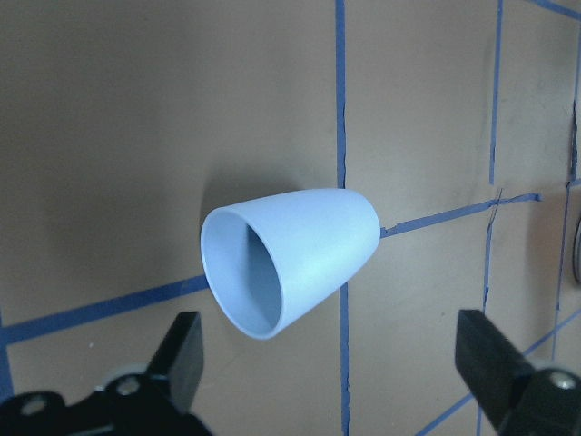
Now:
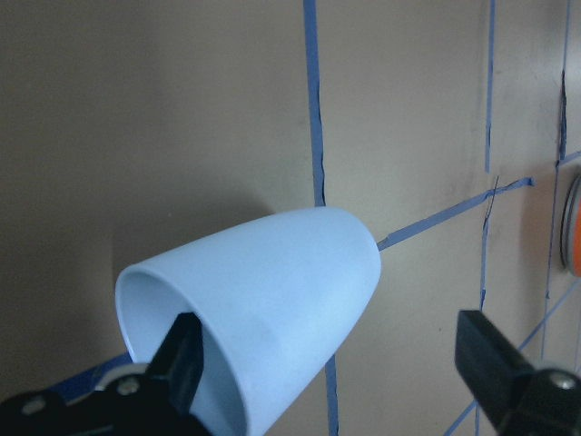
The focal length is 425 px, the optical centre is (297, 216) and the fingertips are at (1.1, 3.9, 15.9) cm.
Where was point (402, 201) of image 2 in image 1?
[410, 198]
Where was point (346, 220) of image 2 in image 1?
[358, 199]
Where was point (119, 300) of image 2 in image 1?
[204, 232]
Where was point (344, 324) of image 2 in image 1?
[347, 264]
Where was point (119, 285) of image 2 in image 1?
[206, 222]
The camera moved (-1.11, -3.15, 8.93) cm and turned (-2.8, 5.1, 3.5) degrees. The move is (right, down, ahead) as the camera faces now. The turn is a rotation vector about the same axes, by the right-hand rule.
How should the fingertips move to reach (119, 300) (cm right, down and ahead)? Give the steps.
Match in image 1: (204, 232)
Lens distortion: small
Without the rotation = (204, 232) rotated by (2.8, -5.1, -3.5) degrees = (164, 218)
Disparity in y = 218 - 300 = -82 px
Pixels from centre = 218 - 216 = 2 px
Depth = (focal length × move down - pixels from centre × move ahead) / disparity = (425 × (-3.15) - 2 × 8.93) / (-82) = (-1338.75 - 17.86) / (-82) = -1356.61 / (-82) = 16.5 cm
Right of the camera = (x - centre x) × depth / focal length = (119 - 297) × 16.5 / 425 = -6.9 cm
Down from the camera = (y - centre y) × depth / focal length = (300 - 216) × 16.5 / 425 = 3.3 cm
From the fingertips = (right, down, depth) - fingertips = (-6.9, 3.3, 16.5) - (1.1, 3.9, 15.9) = (-8.0, -0.6, 0.6) cm
Between the fingers? no
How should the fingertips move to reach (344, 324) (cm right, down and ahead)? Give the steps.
Match in image 1: (347, 264)
Lens distortion: small
Without the rotation = (347, 264) rotated by (2.8, -5.1, -3.5) degrees = (311, 241)
Disparity in y = 241 - 324 = -83 px
Pixels from centre = 241 - 216 = 25 px
Depth = (focal length × move down - pixels from centre × move ahead) / disparity = (425 × (-3.15) - 25 × 8.93) / (-83) = (-1338.75 - 223.25) / (-83) = -1562 / (-83) = 18.8 cm
Right of the camera = (x - centre x) × depth / focal length = (344 - 297) × 18.8 / 425 = 2.1 cm
Down from the camera = (y - centre y) × depth / focal length = (324 - 216) × 18.8 / 425 = 4.8 cm
From the fingertips = (right, down, depth) - fingertips = (2.1, 4.8, 18.8) - (1.1, 3.9, 15.9) = (1.0, 0.9, 2.9) cm
Between the fingers? no
